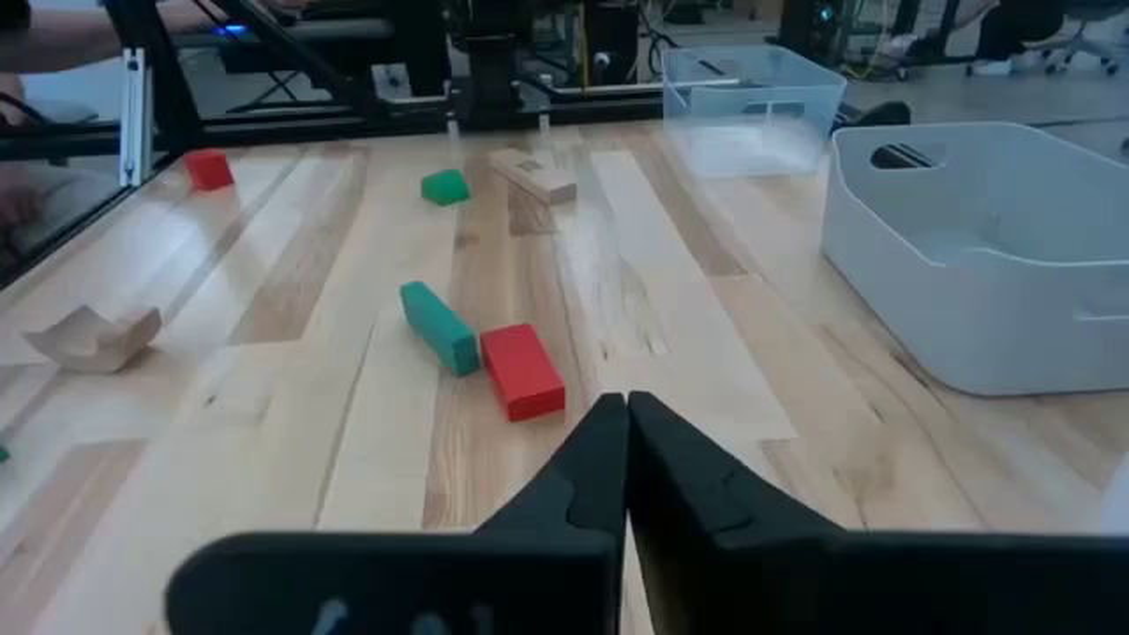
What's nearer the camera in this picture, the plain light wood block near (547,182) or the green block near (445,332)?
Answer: The green block.
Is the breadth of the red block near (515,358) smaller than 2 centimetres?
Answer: No.
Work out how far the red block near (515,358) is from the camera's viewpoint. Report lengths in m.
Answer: 0.305 metres.
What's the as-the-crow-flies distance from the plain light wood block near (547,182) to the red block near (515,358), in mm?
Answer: 256 millimetres.
